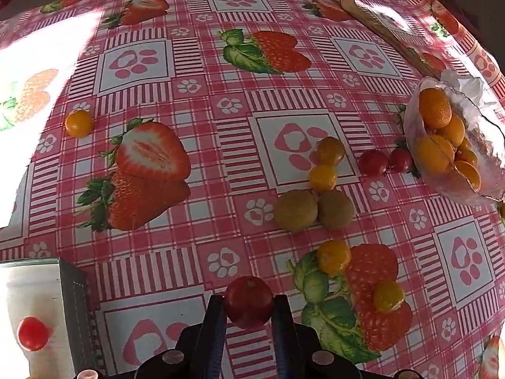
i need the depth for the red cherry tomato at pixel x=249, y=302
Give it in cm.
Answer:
11.4 cm.
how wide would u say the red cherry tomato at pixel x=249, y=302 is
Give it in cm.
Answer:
2.0 cm.
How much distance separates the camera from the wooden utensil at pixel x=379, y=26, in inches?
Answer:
11.2 in.
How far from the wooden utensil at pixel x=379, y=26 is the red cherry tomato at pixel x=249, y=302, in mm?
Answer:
400 mm.
